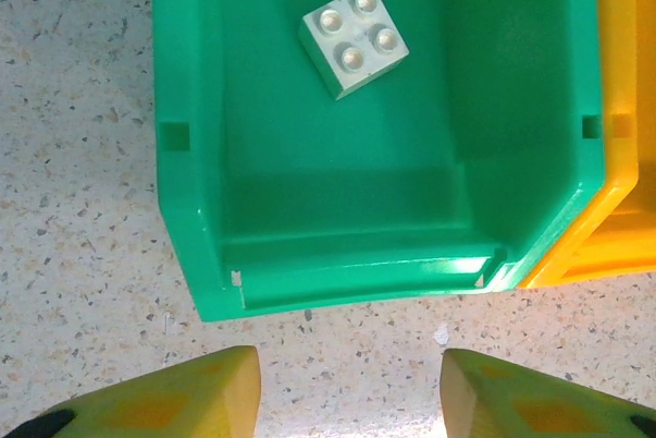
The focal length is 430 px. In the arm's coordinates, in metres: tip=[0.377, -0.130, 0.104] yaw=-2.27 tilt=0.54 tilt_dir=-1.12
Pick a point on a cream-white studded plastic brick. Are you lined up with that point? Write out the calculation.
Cream-white studded plastic brick: pixel (351, 40)
Going straight down, the gripper lands at: (310, 313)
Offset right in the image ~ 0.017 m
Offset up in the image ~ 0.103 m
Image right, in the arm's axes = (cos(yaw), sin(yaw)) = (cos(-2.27), sin(-2.27)) = (-0.644, -0.765)
Image up, in the arm's axes = (-sin(yaw), cos(yaw)) = (0.765, -0.644)
Move = offset right * image right + offset up * image up = 0.017 * (-0.644, -0.765) + 0.103 * (0.765, -0.644) = (0.068, -0.079) m
Target = tip + move = (0.377, -0.130) + (0.068, -0.079) = (0.445, -0.209) m
Length of the move = sqrt(0.068**2 + (-0.079)**2) = 0.104 m
Lined up (within 0.02 m)? 0.104 >= 0.02, so no
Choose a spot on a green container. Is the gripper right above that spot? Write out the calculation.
Green container: pixel (434, 182)
Going straight down, the gripper lands at: (310, 313)
Offset right in the image ~ 0.060 m
Offset up in the image ~ 0.051 m
Image right, in the arm's axes = (cos(yaw), sin(yaw)) = (cos(-2.27), sin(-2.27)) = (-0.644, -0.765)
Image up, in the arm's axes = (-sin(yaw), cos(yaw)) = (0.765, -0.644)
Move = offset right * image right + offset up * image up = 0.060 * (-0.644, -0.765) + 0.051 * (0.765, -0.644) = (0.000, -0.079) m
Target = tip + move = (0.377, -0.130) + (0.000, -0.079) = (0.377, -0.209) m
Length of the move = sqrt(0.000**2 + (-0.079)**2) = 0.079 m
Lined up (within 0.02 m)? 0.079 >= 0.02, so no
